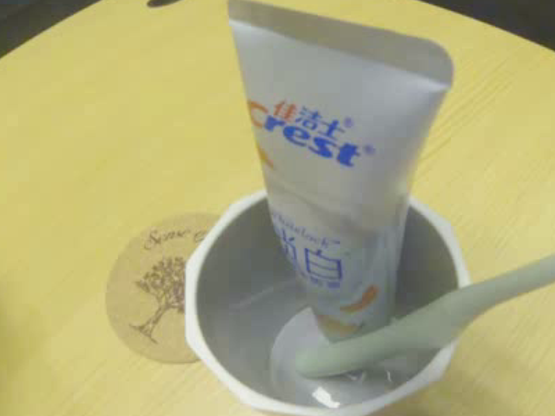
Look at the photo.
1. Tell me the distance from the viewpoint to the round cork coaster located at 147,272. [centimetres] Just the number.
25
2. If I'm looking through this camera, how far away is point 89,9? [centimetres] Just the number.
57
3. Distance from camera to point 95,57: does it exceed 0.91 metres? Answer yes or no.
No.
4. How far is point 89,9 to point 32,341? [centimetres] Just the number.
56
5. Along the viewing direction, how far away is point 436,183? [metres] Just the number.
0.26
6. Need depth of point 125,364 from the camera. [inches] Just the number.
9
